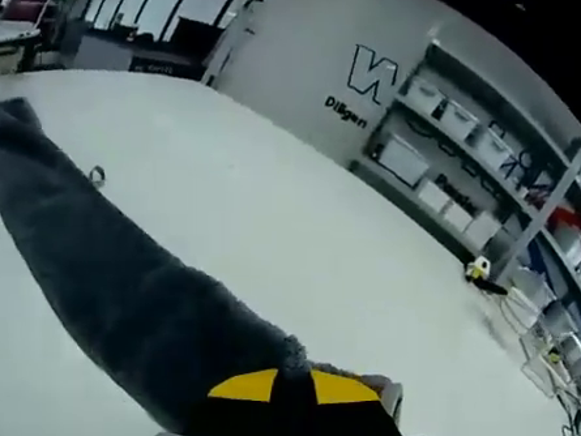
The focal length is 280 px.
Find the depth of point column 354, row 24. 4.4 feet.
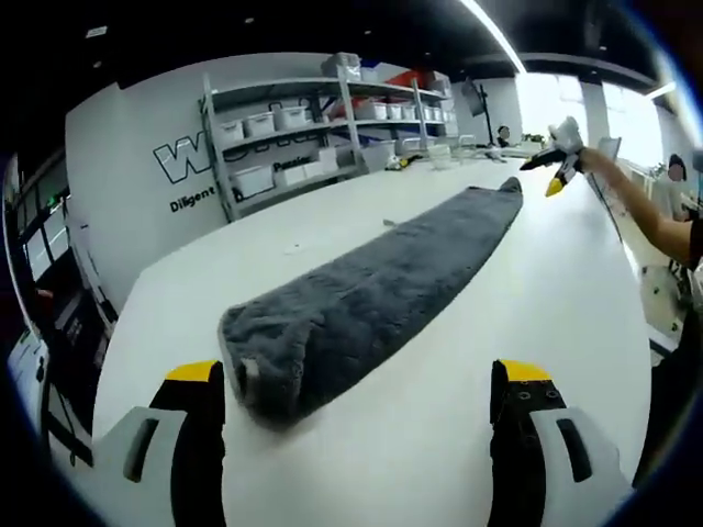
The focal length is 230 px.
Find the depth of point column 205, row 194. 6.7 feet.
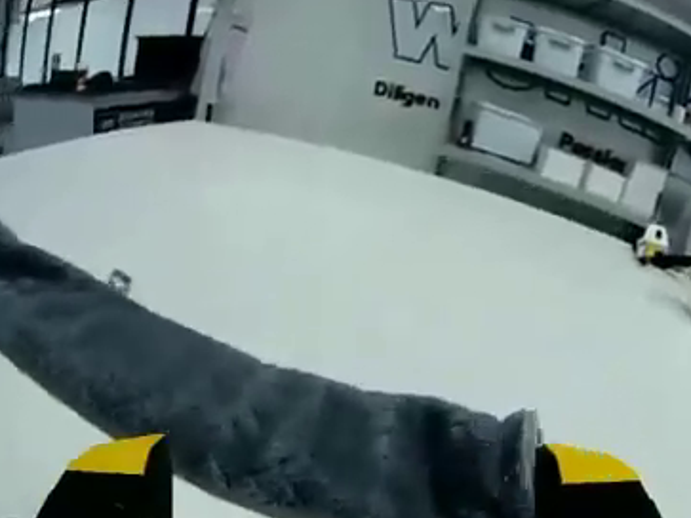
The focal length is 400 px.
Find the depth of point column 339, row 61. 8.3 feet.
